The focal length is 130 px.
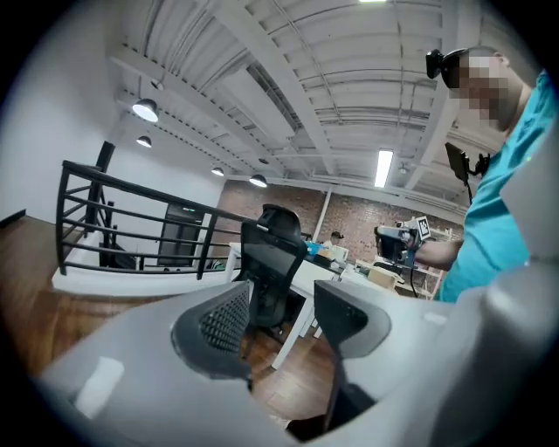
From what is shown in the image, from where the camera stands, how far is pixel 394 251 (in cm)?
32.2

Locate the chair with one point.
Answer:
(272,262)
